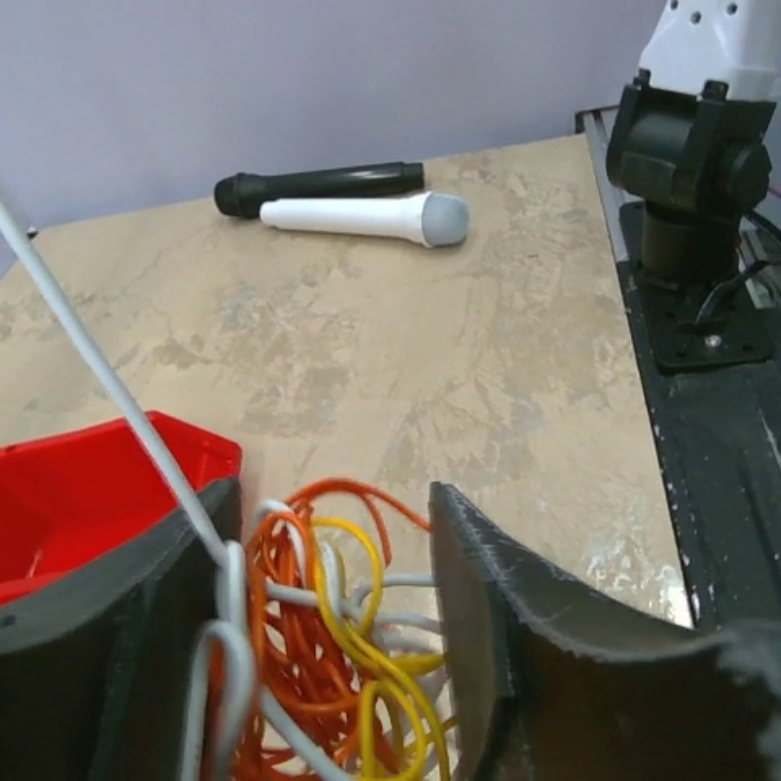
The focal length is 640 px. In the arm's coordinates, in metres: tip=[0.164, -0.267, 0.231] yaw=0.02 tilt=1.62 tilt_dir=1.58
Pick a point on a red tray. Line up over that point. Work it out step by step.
Red tray: at (38, 508)
Spot straight below the gripper: (474, 761)
Gap right in the picture: about -0.292 m
Gap up in the picture: about 0.178 m
Picture right, in the arm's axes = (cos(yaw), sin(yaw)) = (cos(0.02), sin(0.02)) = (1.000, 0.020)
Picture up, in the arm's axes = (-sin(yaw), cos(yaw)) = (-0.020, 1.000)
Move = gap right * picture right + gap up * picture up = -0.292 * (1.000, 0.020) + 0.178 * (-0.020, 1.000) = (-0.296, 0.172) m
Target = tip + move = (0.164, -0.267) + (-0.296, 0.172) = (-0.132, -0.095) m
Distance to move = sqrt((-0.296)^2 + 0.172^2) = 0.342 m
Lined up before the move (within 0.02 m)? 0.342 >= 0.02, so no
